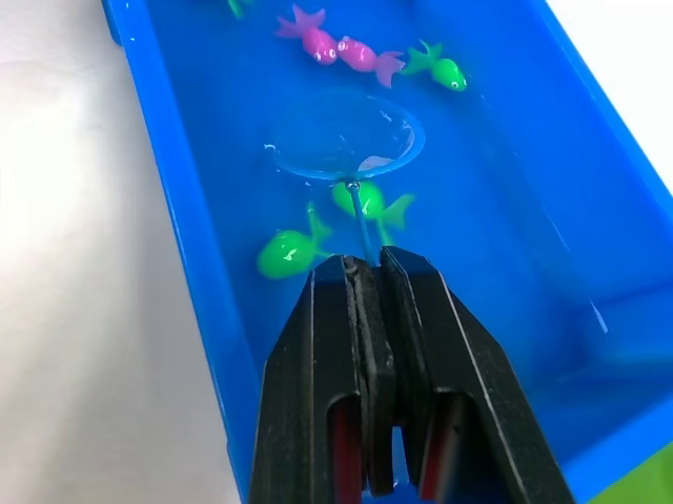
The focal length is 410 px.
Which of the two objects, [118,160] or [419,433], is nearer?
[419,433]

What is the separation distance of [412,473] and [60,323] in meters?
0.144

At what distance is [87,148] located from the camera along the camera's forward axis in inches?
7.15

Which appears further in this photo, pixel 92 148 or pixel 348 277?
pixel 92 148

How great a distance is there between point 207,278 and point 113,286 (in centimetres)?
7.8

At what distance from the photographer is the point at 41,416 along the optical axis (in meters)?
0.141

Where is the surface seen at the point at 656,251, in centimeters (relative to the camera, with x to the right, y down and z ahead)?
(12.8, 0.1, 16.3)

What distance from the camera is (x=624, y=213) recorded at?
17.2cm

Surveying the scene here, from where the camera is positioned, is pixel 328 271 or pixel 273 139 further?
pixel 273 139

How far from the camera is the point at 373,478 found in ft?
0.213

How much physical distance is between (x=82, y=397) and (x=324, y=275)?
0.403 feet

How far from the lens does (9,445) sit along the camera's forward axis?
13.6 centimetres

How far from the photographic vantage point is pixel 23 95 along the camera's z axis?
0.600ft

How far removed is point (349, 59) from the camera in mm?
204

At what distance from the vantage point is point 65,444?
14.0 centimetres

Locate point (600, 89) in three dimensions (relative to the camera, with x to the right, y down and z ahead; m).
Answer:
(0.114, -0.069, 0.177)

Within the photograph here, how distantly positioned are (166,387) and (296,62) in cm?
15.7

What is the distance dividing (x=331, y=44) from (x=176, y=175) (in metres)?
0.125

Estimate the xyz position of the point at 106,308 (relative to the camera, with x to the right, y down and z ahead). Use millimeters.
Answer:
(-89, 23, 158)

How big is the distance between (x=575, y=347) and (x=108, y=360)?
0.640 ft

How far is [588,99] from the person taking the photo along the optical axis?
0.177m
